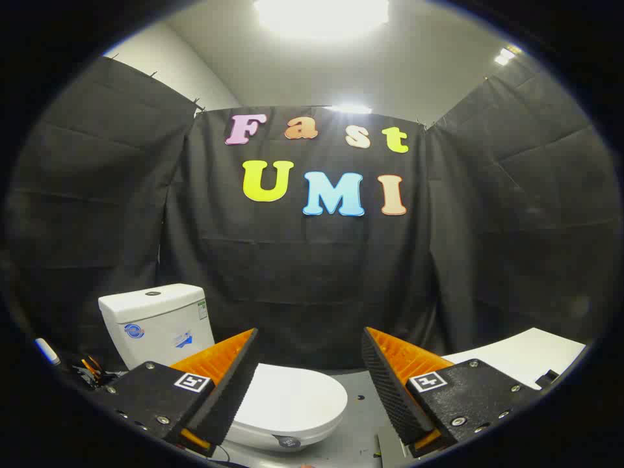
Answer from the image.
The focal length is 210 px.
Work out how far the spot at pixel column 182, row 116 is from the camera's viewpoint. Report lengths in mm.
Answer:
Maybe 1250 millimetres.
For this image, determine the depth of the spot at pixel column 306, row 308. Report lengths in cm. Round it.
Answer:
The camera is 107 centimetres from the spot at pixel column 306, row 308.
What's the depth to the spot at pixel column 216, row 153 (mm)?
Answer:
The depth is 1289 millimetres.
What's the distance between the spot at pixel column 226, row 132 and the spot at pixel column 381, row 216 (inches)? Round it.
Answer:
They're about 52 inches apart.
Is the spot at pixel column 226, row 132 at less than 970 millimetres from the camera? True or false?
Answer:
false
